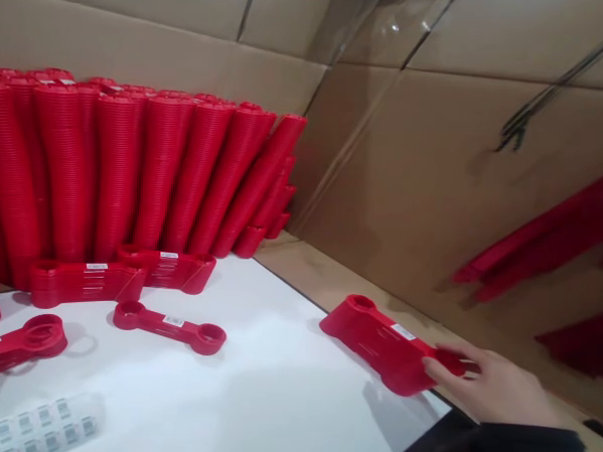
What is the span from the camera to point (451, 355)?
1.424 ft

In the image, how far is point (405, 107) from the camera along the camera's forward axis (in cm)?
61.8

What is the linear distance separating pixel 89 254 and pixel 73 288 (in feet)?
0.26

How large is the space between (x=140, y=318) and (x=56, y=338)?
5.18 inches

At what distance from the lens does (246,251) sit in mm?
622

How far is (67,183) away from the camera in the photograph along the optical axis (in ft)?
1.01

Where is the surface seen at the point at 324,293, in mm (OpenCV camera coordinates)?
(36, 158, 612)

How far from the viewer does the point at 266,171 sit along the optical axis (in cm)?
52.4

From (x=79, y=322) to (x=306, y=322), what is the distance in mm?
332

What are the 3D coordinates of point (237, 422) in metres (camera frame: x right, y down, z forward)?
(-0.062, 0.269, 0.318)

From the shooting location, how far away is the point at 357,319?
488 mm

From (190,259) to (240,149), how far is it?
22.4 cm

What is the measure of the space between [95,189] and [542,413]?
1.671 feet

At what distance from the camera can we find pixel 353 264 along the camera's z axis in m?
0.74

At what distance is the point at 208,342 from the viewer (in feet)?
1.24

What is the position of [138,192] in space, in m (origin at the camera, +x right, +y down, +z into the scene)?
(-0.215, -0.064, 0.396)

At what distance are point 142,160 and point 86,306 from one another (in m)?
0.28

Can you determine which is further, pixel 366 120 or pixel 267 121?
pixel 366 120

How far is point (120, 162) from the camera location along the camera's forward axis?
34.3 cm

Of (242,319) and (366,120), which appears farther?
(366,120)
